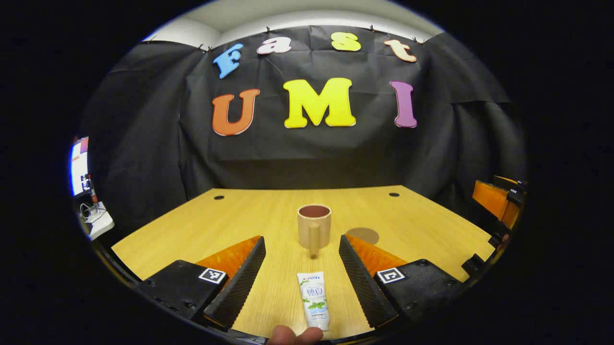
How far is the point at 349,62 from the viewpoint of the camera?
578 mm

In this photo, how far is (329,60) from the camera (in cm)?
59.2

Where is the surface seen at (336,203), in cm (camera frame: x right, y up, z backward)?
(11.1, -11.6, -52.7)

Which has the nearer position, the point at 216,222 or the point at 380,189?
the point at 216,222

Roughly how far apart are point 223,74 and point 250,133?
516 millimetres

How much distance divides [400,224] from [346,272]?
0.24 m

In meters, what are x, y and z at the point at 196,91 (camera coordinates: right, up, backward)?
(-0.652, 0.572, -0.608)

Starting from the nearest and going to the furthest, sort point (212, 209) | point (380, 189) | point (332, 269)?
point (332, 269), point (212, 209), point (380, 189)

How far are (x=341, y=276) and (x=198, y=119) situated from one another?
0.97 meters

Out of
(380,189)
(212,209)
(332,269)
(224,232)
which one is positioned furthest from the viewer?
(380,189)

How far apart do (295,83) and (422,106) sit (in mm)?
705

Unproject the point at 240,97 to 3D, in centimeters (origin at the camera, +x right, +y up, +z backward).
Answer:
(-33.9, 46.2, -66.1)

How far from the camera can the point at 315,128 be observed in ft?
2.23

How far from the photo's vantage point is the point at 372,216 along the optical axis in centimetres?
41.2

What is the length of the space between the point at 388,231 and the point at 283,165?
0.55 meters

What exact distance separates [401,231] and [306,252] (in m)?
0.25

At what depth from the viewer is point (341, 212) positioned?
1.499ft

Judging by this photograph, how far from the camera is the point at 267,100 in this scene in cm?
65.8

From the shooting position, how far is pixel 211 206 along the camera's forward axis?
489 mm

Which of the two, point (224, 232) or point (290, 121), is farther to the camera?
point (290, 121)

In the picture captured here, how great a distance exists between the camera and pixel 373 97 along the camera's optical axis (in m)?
0.60

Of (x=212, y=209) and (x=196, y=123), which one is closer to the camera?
(x=212, y=209)

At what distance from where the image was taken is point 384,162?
684 mm
